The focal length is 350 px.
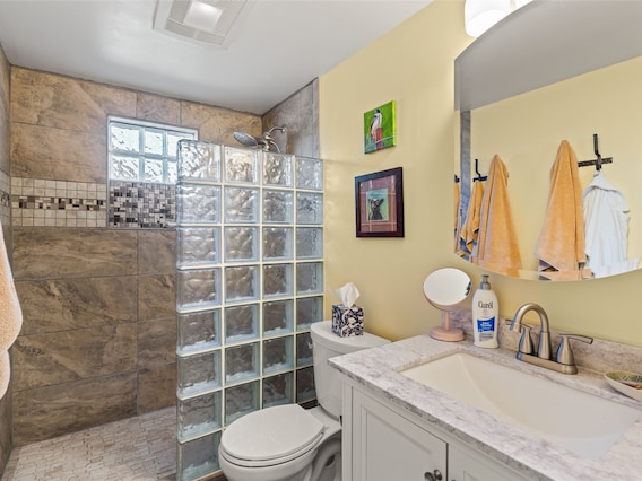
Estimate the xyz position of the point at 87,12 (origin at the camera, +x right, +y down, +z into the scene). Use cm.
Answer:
(-104, -102, 159)

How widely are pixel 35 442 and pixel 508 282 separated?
2.75 meters

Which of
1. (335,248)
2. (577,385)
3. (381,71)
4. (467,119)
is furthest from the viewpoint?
(335,248)

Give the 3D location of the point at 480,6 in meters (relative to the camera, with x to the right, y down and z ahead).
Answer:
(0.56, -0.82, 1.21)

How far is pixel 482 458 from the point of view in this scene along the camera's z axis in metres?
0.70

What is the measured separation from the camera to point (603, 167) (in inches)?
38.1

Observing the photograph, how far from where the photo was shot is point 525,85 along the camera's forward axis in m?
1.16

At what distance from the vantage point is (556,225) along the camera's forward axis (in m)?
1.06

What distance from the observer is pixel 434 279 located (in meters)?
1.37

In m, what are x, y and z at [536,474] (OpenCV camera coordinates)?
(0.36, 0.40, 0.58)

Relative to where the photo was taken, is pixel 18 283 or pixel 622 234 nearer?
pixel 622 234

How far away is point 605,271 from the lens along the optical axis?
963 mm

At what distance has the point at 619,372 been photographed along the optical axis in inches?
35.7

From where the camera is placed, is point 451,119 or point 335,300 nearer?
point 451,119

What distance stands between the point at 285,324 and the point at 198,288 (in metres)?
0.55

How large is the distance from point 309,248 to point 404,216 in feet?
2.24

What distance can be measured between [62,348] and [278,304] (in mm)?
1409

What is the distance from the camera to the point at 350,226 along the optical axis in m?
1.93

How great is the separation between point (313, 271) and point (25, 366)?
1784mm

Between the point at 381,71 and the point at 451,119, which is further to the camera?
the point at 381,71

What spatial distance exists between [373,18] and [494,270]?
122 centimetres

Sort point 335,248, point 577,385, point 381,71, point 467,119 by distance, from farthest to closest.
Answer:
point 335,248
point 381,71
point 467,119
point 577,385

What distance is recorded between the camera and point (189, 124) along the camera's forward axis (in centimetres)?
256
